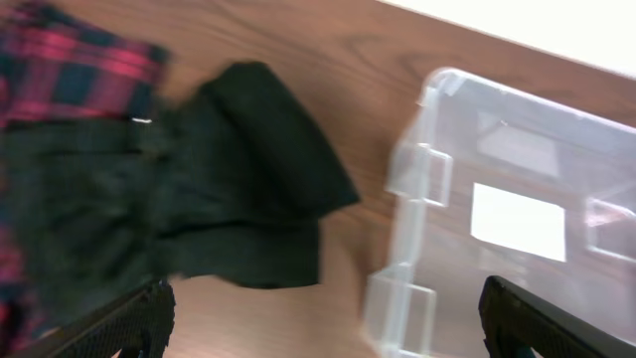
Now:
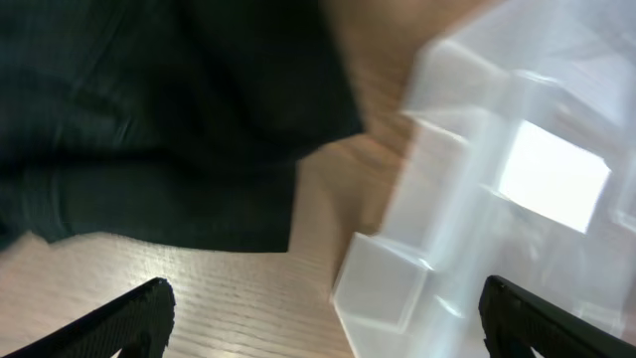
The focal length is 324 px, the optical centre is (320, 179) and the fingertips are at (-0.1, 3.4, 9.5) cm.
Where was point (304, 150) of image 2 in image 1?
[321, 212]
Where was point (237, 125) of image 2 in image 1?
[279, 201]
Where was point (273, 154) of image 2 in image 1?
[302, 216]
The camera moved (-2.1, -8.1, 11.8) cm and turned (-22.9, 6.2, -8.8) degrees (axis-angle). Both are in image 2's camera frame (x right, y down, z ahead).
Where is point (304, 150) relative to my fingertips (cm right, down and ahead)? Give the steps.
Same point in image 1: (321, 212)
Lens distortion: small
Without the rotation = (321, 212) rotated by (22.9, -6.2, 8.8) degrees = (290, 77)
Parallax in y = 77 − 150 = -73 px
Pixels from centre = 77 − 179 = -102 px
Depth = (focal length × move down − pixels from centre × move ahead) / parallax = (324 × (-8.1) − (-102) × 11.8) / (-73) = (-2624.4 − (-1203.6)) / (-73) = -1420.8 / (-73) = 19.5 cm
Right of the camera = (x − centre x) × depth / focal length = (304 − 320) × 19.5 / 324 = -1.0 cm
Down from the camera = (y − centre y) × depth / focal length = (150 − 179) × 19.5 / 324 = -1.7 cm
From the fingertips = (right, down, depth) − fingertips = (-1.0, -1.7, 19.5) − (-0.1, 3.4, 9.5) = (-0.9, -5.1, 10.0) cm
Between the fingers? no
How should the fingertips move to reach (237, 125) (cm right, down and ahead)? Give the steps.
Same point in image 1: (279, 201)
Lens distortion: small
Without the rotation = (279, 201) rotated by (22.9, -6.2, 8.8) degrees = (246, 57)
Parallax in y = 57 − 125 = -68 px
Pixels from centre = 57 − 179 = -122 px
Depth = (focal length × move down − pixels from centre × move ahead) / parallax = (324 × (-8.1) − (-122) × 11.8) / (-68) = (-2624.4 − (-1439.6)) / (-68) = -1184.8 / (-68) = 17.4 cm
Right of the camera = (x − centre x) × depth / focal length = (237 − 320) × 17.4 / 324 = -4.5 cm
Down from the camera = (y − centre y) × depth / focal length = (125 − 179) × 17.4 / 324 = -2.9 cm
From the fingertips = (right, down, depth) − fingertips = (-4.5, -2.9, 17.4) − (-0.1, 3.4, 9.5) = (-4.4, -6.3, 7.9) cm
Between the fingers? no
